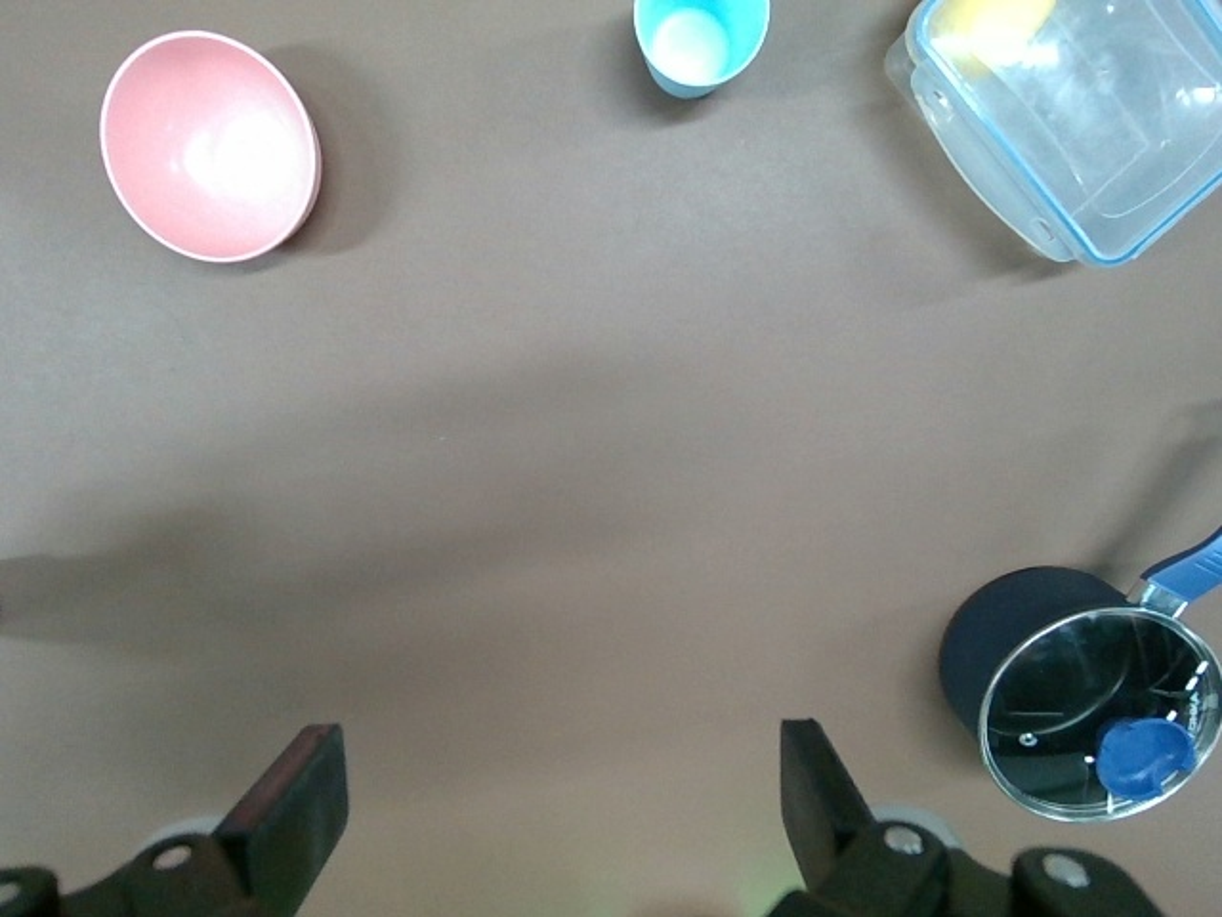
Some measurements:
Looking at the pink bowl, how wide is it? about 0.132 m
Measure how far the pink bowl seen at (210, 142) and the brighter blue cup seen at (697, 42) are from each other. about 0.333 m
